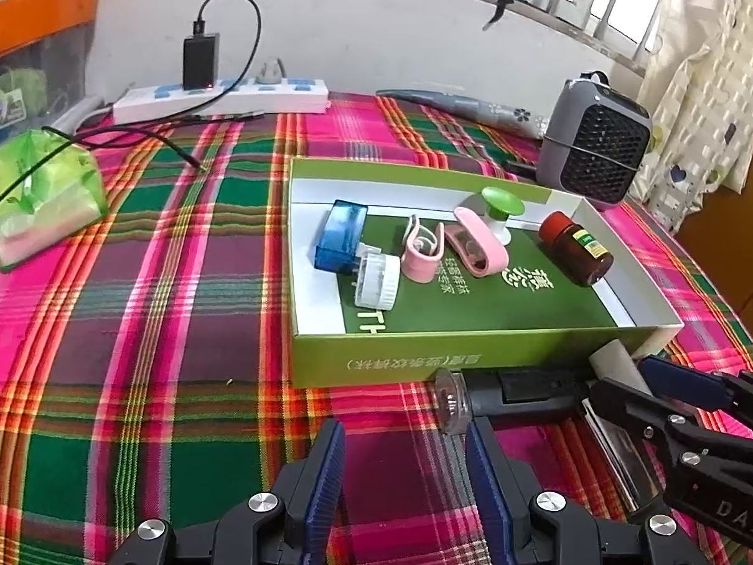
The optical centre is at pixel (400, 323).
**Where in 3D space is the pink curled clip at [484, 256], relative to the camera? Use the camera axes x right, y down, z forward and give the answer in centimetres.**
4.9, -4.3, 21.9

